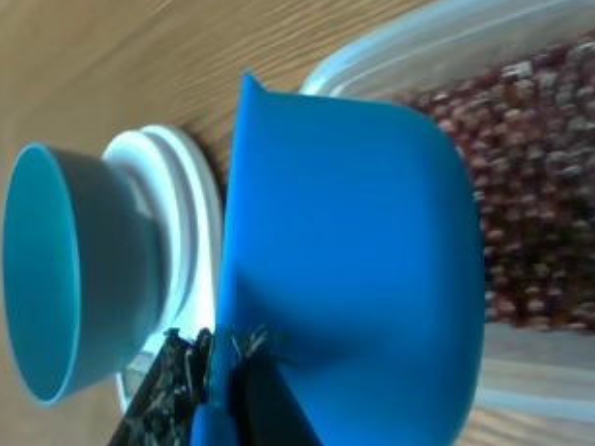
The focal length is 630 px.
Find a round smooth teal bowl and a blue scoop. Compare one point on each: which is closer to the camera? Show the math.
Round smooth teal bowl: pixel (78, 245), depth: about 34.7 cm
Blue scoop: pixel (349, 272), depth: about 10.3 cm
Compare the depths: 10.3 < 34.7
Closer: blue scoop
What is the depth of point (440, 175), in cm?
11.8
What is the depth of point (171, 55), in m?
0.478
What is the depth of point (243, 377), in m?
0.078
